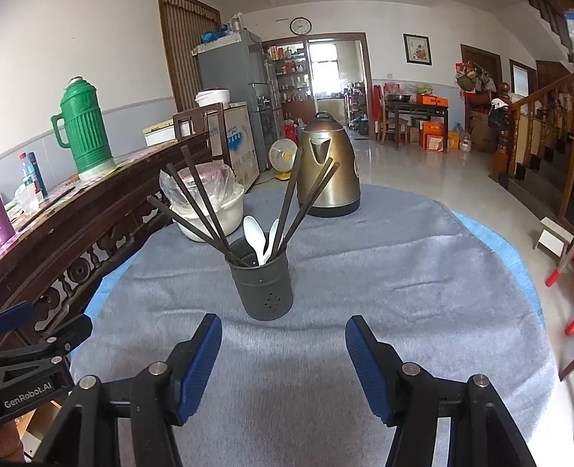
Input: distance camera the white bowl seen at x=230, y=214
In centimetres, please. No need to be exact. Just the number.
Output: 54
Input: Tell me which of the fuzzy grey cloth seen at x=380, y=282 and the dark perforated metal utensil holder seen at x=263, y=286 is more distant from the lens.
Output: fuzzy grey cloth
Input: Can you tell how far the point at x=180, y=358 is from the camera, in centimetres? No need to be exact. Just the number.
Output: 8
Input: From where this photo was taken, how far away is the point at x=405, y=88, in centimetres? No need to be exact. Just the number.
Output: 359
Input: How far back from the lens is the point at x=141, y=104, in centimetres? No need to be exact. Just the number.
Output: 171
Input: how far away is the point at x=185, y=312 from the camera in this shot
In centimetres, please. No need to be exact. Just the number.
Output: 37
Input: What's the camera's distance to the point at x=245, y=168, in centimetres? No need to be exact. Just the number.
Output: 243
